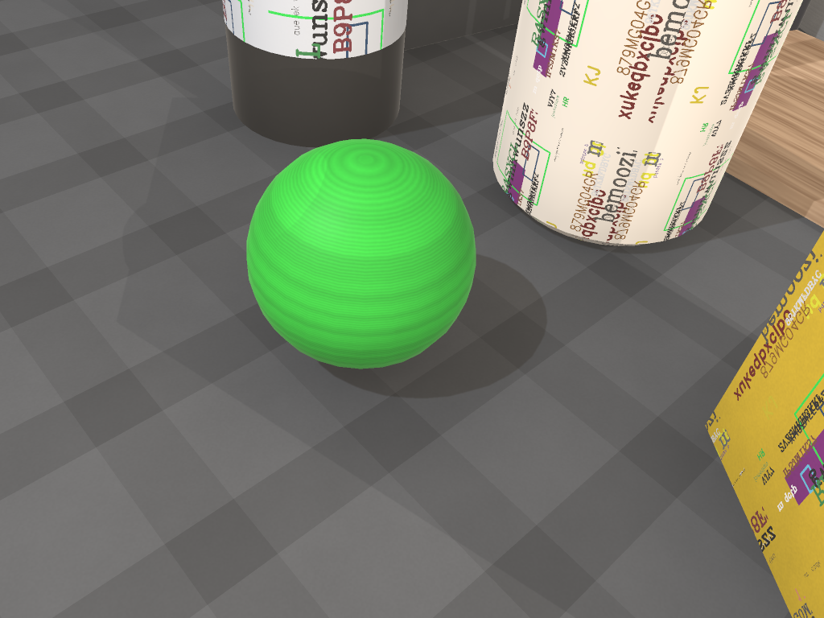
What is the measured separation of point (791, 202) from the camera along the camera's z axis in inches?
12.22

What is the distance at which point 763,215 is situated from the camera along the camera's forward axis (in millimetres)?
307

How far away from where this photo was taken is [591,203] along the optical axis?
26.6 cm

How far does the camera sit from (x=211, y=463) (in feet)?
0.667

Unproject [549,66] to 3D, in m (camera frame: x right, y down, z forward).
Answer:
(0.046, -0.081, 0.247)

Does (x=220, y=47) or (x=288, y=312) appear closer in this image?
(x=288, y=312)

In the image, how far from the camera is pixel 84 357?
8.89 inches

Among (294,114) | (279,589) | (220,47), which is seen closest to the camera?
(279,589)

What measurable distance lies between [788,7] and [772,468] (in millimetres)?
138

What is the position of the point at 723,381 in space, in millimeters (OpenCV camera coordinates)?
(101, 24, 240)

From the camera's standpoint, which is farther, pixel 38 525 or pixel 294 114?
pixel 294 114

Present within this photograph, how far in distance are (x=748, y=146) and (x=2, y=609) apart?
32.3 cm

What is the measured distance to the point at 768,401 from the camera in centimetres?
19.4

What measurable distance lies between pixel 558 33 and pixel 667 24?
35mm

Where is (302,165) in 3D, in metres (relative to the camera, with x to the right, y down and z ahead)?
(-0.029, -0.039, 0.199)

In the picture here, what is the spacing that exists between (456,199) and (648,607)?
11.6 cm

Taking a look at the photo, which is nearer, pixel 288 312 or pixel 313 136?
pixel 288 312

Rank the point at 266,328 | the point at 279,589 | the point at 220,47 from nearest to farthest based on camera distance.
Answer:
the point at 279,589
the point at 266,328
the point at 220,47

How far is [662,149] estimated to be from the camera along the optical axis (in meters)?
0.247

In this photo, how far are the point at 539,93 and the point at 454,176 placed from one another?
0.062 meters

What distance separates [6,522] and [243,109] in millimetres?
193

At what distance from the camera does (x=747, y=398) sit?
0.666ft

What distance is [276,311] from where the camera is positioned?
20.0 centimetres
